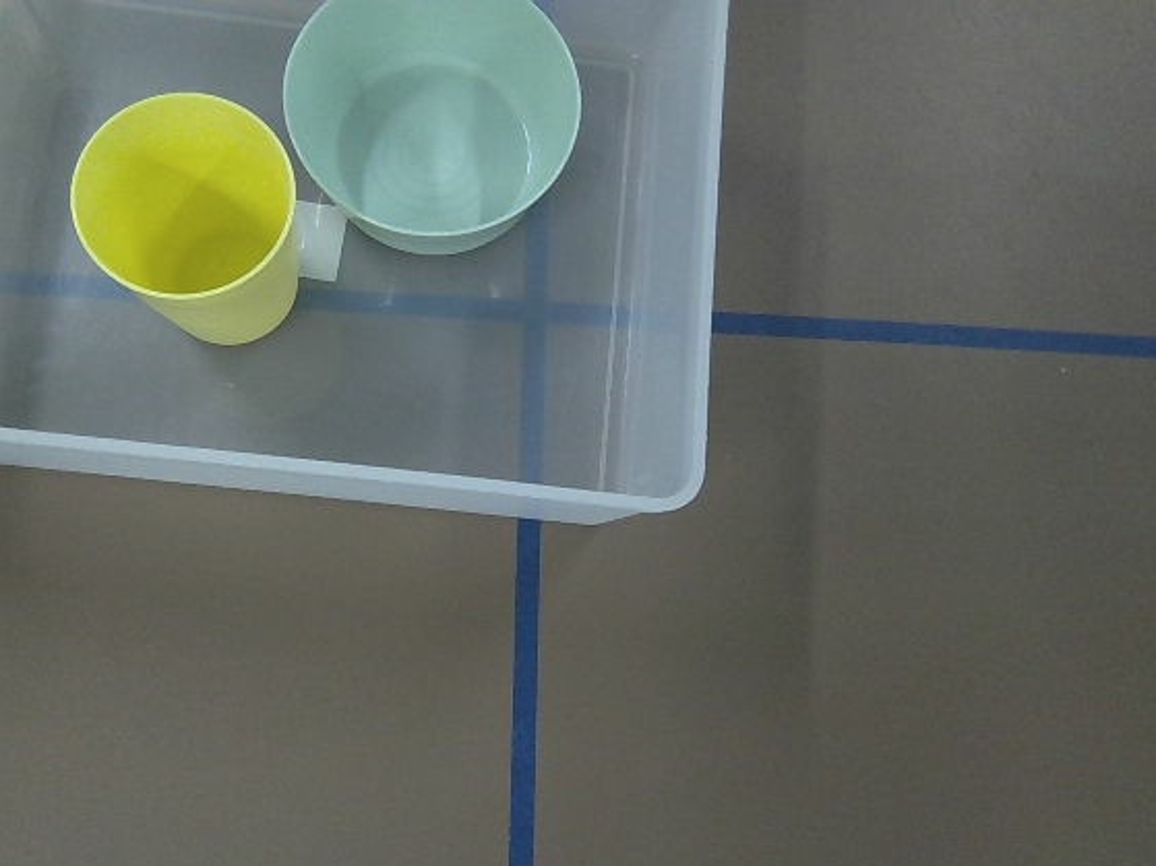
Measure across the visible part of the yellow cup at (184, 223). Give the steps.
Actual size ~ 8.3 cm
Opposite edges: (184, 94), (184, 329)
Size in the image = 329 - 94 = 235 px
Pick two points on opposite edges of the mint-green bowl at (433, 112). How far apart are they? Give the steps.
Actual size ~ 11.7 cm
Opposite edges: (288, 127), (578, 127)
Size in the image = 578 - 288 = 290 px
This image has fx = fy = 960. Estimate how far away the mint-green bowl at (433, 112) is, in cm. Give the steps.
Distance = focal length * actual size / size in the image = 960 * 11.7 / 290 = 38.7 cm
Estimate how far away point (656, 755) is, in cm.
39.2
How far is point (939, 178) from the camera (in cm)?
44.0
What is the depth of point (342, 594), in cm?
39.3
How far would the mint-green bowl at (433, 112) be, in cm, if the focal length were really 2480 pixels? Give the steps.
Distance = focal length * actual size / size in the image = 2480 * 11.7 / 290 = 100.1 cm
